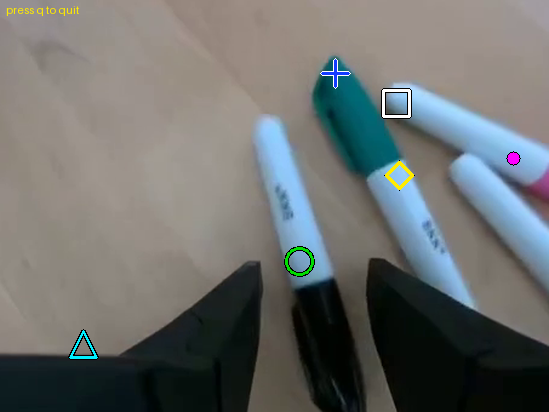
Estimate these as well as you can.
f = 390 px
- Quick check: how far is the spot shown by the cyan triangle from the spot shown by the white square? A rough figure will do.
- 125 mm
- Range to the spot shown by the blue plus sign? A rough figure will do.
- 123 mm
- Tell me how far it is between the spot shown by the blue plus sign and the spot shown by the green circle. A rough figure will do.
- 60 mm
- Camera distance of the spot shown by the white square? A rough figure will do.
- 130 mm
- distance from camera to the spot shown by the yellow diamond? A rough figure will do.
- 116 mm
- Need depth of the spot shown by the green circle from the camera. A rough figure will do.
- 111 mm
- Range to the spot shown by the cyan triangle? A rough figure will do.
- 118 mm
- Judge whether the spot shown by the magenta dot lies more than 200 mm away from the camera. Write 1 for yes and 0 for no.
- 0
